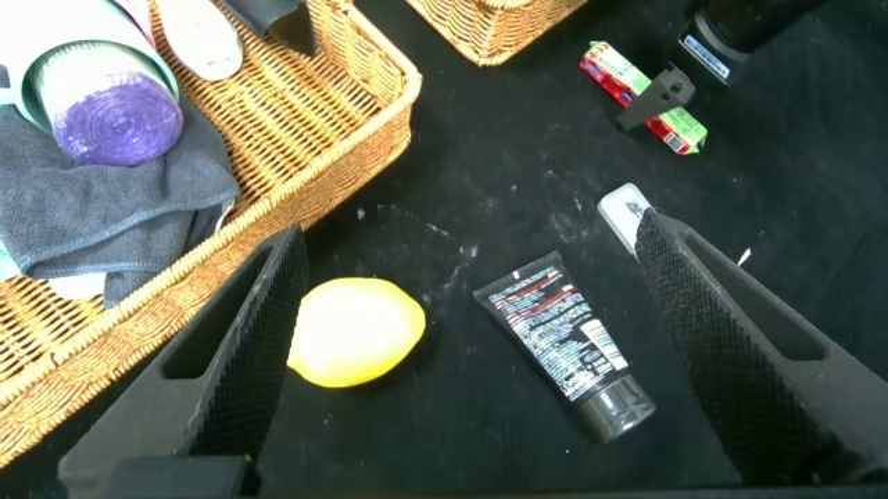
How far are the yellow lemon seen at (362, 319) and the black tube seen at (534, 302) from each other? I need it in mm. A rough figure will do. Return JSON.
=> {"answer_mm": 128}
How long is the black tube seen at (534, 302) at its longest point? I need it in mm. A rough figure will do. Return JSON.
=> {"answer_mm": 128}
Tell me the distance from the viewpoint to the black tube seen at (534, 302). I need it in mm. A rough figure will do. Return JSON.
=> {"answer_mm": 320}
